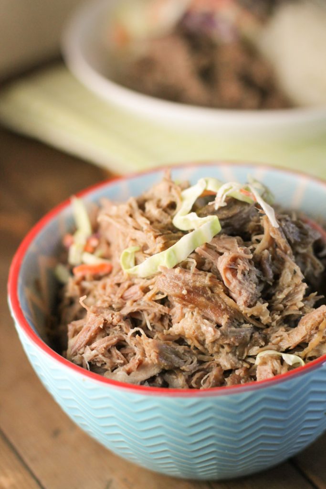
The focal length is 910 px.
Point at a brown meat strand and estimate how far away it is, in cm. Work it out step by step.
Location: (199, 294)
Edge pixels: (161, 273), (243, 318)
Size in pixels = √((243 − 161)² + (318 − 273)²) = 94 px
Real size ≈ 3.5 cm
Depth = focal length × real size ÷ size in pixels = 910 × 3.5 ÷ 94 = 33.9 cm
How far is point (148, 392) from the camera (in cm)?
31.7
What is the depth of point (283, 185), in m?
0.418
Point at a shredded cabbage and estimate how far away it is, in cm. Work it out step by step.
Location: (196, 223)
Edge pixels: (127, 271), (258, 182)
Size in pixels = √((258 − 127)² + (271 − 182)²) = 158 px
Real size ≈ 6.2 cm
Depth = focal length × real size ÷ size in pixels = 910 × 6.2 ÷ 158 = 35.7 cm
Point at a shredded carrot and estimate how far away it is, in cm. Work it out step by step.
Location: (92, 269)
Edge pixels: (72, 271), (111, 267)
Size in pixels = √((111 − 72)² + (271 − 267)²) = 39 px
Real size ≈ 1.7 cm
Depth = focal length × real size ÷ size in pixels = 910 × 1.7 ÷ 39 = 39.7 cm
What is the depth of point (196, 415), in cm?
32.0
